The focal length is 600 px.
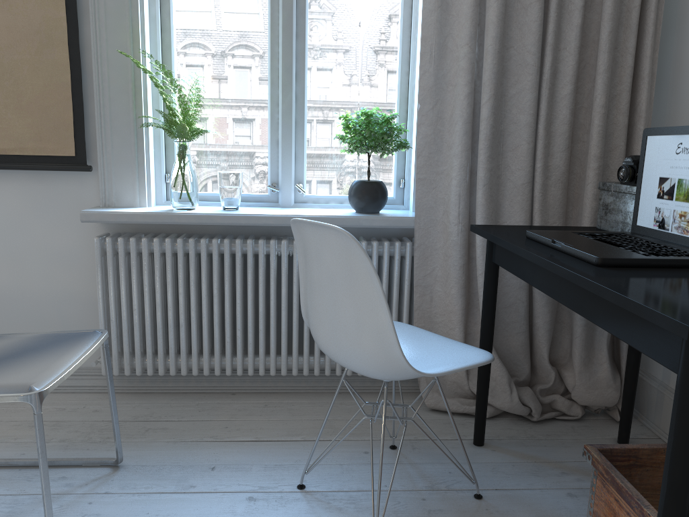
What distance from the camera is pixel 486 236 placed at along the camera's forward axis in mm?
1811

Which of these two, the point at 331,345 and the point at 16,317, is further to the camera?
the point at 16,317

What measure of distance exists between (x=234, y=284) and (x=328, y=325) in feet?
3.19

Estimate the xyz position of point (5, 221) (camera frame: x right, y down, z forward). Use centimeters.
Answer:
(-132, -18, 232)

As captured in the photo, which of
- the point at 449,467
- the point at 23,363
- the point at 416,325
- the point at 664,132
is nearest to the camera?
the point at 23,363

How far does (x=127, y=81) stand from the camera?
7.30ft

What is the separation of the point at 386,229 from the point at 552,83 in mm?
811

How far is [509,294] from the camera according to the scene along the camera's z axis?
221 cm

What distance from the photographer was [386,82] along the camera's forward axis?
2.42 metres

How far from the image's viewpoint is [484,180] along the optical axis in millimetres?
2094

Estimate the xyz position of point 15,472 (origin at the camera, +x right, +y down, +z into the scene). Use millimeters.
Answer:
(-1006, 619, 1823)

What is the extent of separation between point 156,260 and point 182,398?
0.57m

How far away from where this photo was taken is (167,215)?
217 centimetres

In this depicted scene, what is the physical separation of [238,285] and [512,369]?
3.59ft

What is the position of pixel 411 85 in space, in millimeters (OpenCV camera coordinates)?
(267, -733, 2383)

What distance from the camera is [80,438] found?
80.5 inches

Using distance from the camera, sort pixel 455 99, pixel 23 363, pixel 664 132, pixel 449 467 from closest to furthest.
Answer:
pixel 23 363
pixel 664 132
pixel 449 467
pixel 455 99

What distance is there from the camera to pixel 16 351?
1566mm

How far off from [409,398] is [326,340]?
0.99 m

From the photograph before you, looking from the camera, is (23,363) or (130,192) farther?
(130,192)

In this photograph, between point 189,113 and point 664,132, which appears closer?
point 664,132

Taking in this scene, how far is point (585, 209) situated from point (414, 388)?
0.99 meters

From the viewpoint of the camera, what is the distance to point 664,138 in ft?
5.16
